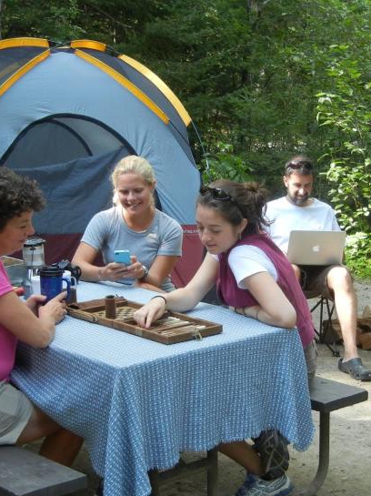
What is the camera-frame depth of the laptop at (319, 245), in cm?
509.0
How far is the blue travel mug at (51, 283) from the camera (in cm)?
304.9
